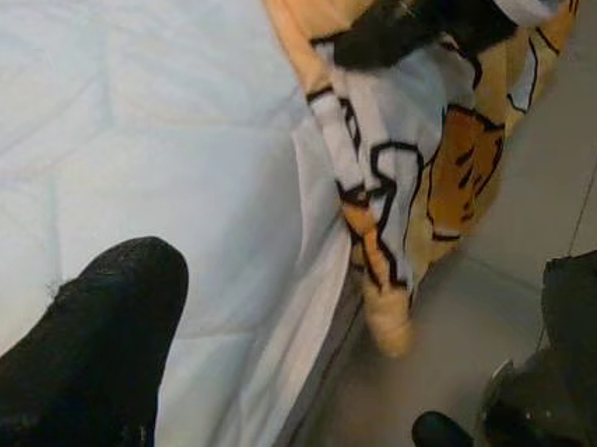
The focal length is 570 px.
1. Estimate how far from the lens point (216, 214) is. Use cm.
Approximately 27.8 centimetres.
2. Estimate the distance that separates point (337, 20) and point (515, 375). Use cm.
Approximately 32.5 centimetres.
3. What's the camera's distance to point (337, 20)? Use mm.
Approximately 318 millimetres.
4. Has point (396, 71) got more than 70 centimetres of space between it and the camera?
No.
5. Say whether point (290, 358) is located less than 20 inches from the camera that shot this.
Yes.
